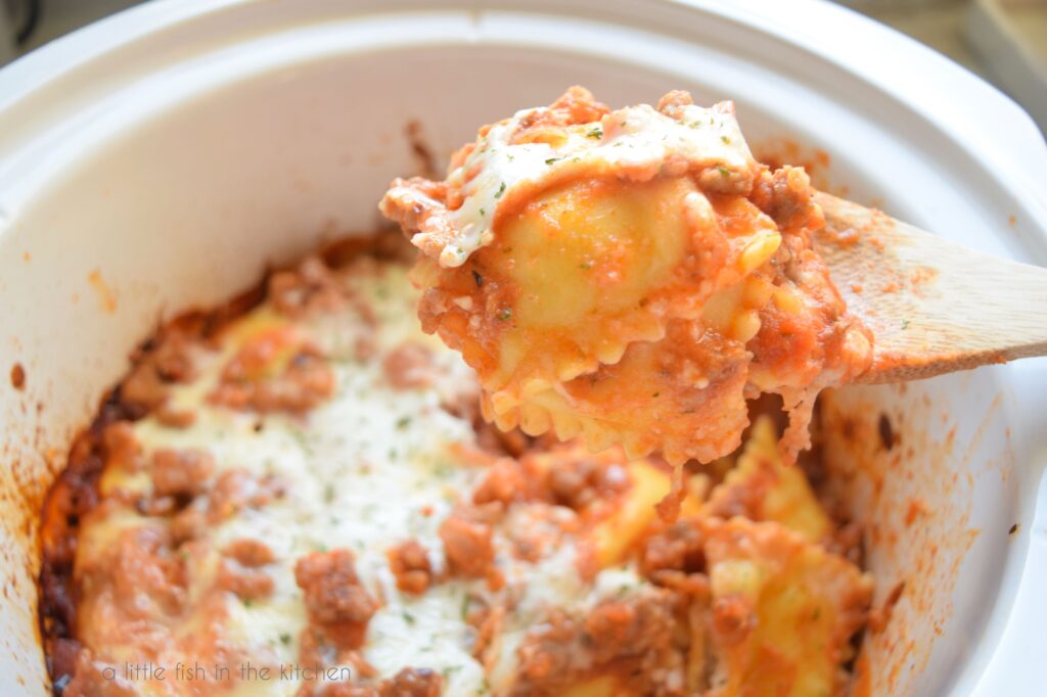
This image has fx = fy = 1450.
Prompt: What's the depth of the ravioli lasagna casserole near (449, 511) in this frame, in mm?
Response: 376

